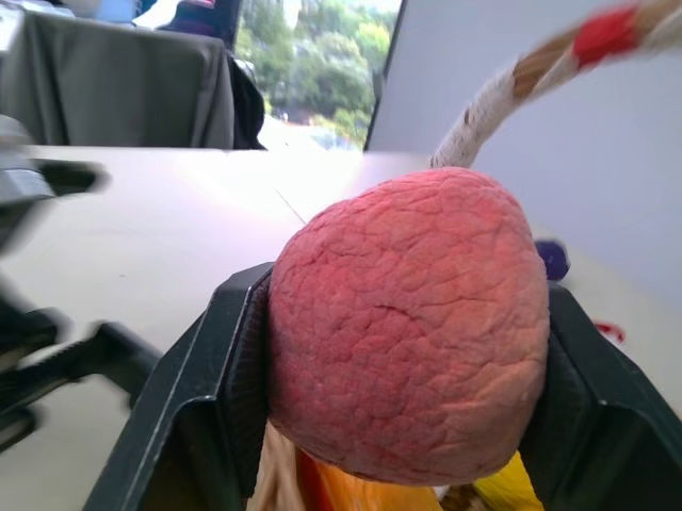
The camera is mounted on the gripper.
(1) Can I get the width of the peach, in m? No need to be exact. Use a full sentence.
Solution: The peach is approximately 0.05 meters in width.
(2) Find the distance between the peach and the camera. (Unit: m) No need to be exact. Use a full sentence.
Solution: From where the picture was taken, the peach is about 0.06 meters away.
